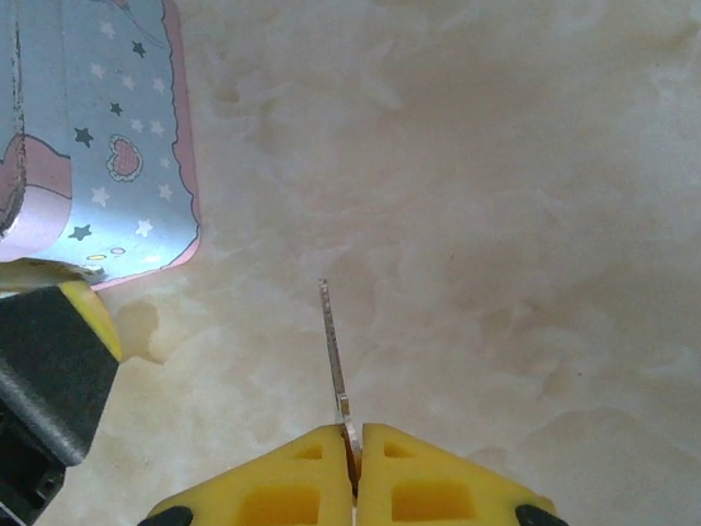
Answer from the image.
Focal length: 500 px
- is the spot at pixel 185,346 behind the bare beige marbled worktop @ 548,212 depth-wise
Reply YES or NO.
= YES
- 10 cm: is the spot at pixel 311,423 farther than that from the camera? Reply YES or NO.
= YES
